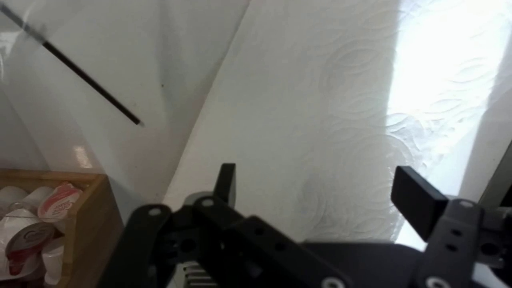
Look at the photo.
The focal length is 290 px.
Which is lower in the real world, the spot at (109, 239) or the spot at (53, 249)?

the spot at (109, 239)

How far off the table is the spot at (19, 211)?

around 4.3 cm

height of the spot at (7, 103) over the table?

around 0.0 cm

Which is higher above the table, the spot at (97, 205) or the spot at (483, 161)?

the spot at (97, 205)

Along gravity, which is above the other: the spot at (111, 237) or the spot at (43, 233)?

the spot at (43, 233)

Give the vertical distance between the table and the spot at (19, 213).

around 4.5 cm

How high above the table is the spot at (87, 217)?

around 4.1 cm

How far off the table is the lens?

around 20.7 cm

